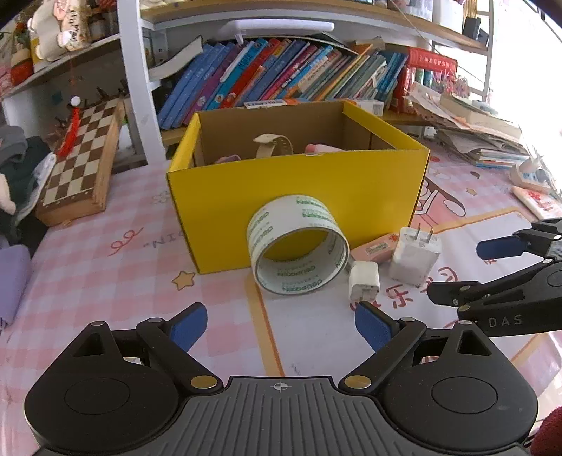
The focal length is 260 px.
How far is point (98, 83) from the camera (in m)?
0.53
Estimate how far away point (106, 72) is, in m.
0.52
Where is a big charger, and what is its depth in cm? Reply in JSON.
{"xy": [415, 255], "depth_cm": 22.0}
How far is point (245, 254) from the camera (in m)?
0.26
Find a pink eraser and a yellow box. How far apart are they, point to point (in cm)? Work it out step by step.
Pink eraser: pixel (374, 247), depth ≈ 26.0 cm
Yellow box: pixel (299, 182), depth ≈ 21.2 cm
Gap across the image ≈ 9.8 cm
Depth gap = 26.0 - 21.2 = 4.8 cm
Total distance = √(gap across the image² + depth gap²) = √(9.8² + 4.8²) = 10.9 cm
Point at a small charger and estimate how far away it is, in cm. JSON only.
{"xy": [364, 285], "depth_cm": 21.6}
